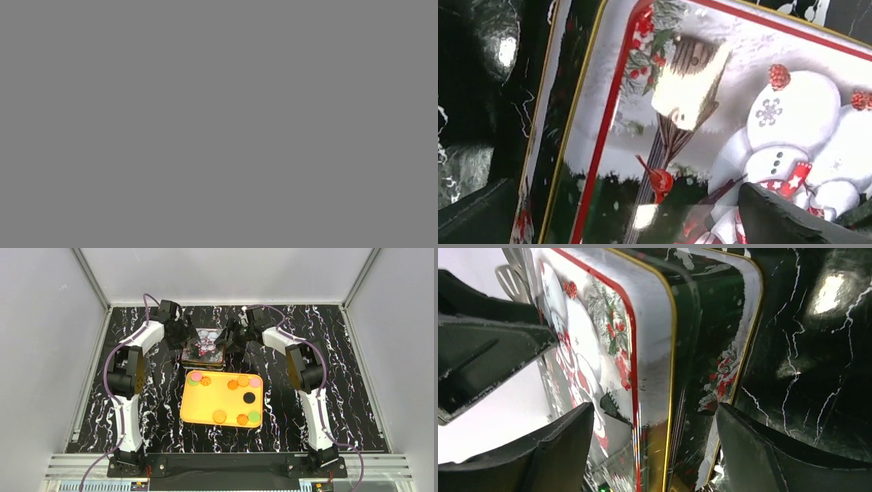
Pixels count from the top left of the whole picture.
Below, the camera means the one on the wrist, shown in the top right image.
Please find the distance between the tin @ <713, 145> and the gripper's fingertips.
3.7 centimetres
